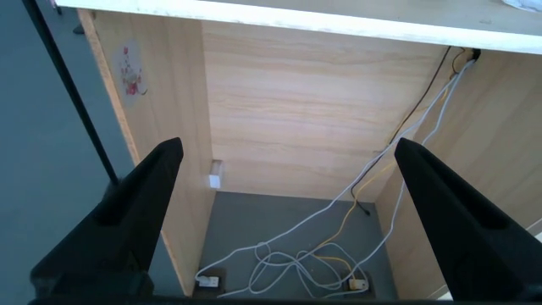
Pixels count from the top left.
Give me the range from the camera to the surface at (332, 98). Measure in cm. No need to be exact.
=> 95 centimeters.
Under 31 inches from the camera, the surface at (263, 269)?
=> No.
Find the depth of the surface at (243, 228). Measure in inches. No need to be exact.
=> 48 inches.
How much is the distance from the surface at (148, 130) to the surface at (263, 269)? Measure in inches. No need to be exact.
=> 33 inches.
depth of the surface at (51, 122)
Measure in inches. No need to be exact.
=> 58 inches.
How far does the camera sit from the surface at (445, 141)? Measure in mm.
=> 889 millimeters.
